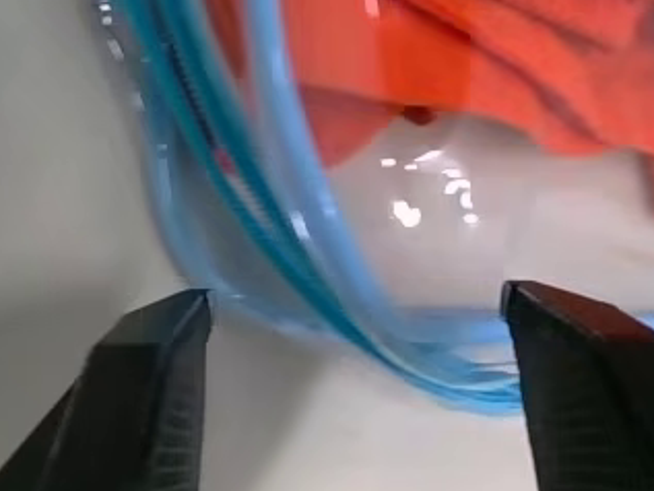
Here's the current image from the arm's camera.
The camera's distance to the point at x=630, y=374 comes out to 7 centimeters.
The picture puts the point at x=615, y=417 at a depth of 7 centimeters.
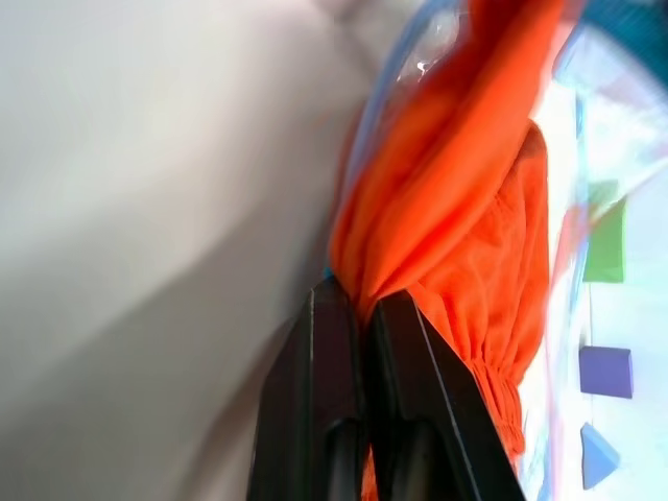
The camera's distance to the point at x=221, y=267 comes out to 9 centimeters.
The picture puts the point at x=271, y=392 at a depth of 6 centimeters.
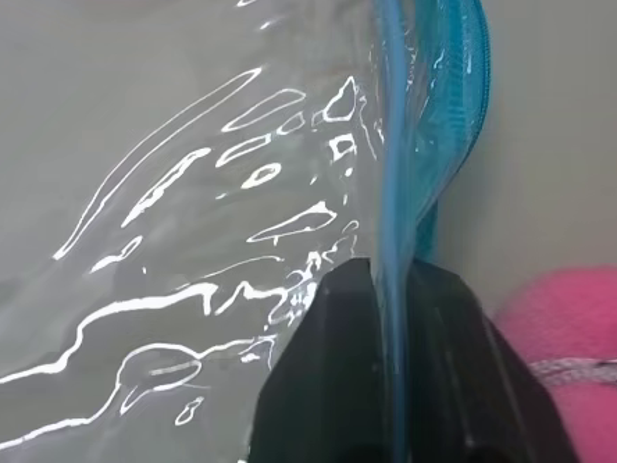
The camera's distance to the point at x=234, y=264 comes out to 13 centimeters.
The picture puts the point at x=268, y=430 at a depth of 6 centimeters.
